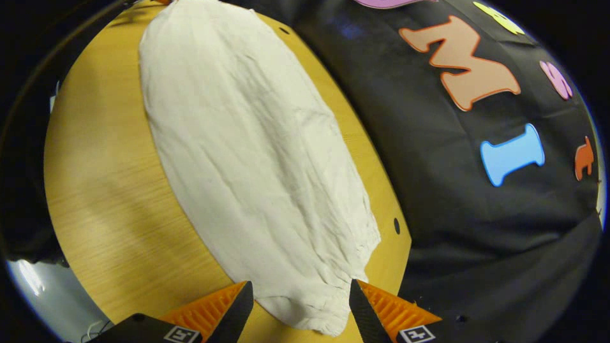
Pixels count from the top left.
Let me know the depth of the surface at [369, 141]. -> 646 millimetres
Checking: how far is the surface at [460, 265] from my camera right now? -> 579 millimetres
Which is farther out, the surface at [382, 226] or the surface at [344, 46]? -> the surface at [344, 46]
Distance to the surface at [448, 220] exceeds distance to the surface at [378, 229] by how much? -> 137 millimetres
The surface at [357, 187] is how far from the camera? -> 401 millimetres
